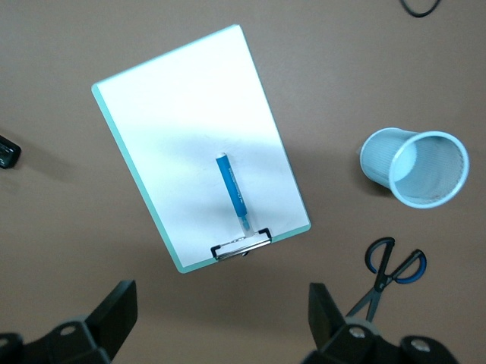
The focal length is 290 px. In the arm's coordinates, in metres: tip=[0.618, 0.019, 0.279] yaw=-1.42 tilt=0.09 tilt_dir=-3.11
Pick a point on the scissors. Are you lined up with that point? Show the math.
Scissors: pixel (389, 278)
Going straight down, the gripper lands at: (237, 187)
Error right in the picture ≈ 0.240 m
Error up in the picture ≈ -0.155 m
Picture right, in the arm's axes = (cos(yaw), sin(yaw)) = (cos(-1.42), sin(-1.42)) = (0.150, -0.989)
Picture up, in the arm's axes = (-sin(yaw), cos(yaw)) = (0.989, 0.150)
Move = error right × picture right + error up × picture up = 0.240 × (0.150, -0.989) + (-0.155) × (0.989, 0.150) = (-0.117, -0.261) m
Target = tip + move = (0.618, 0.019) + (-0.117, -0.261) = (0.501, -0.242) m
Distance to move = √((-0.117)² + (-0.261)²) = 0.286 m
Lined up (within 0.02 m)? 0.286 ≥ 0.02, so no
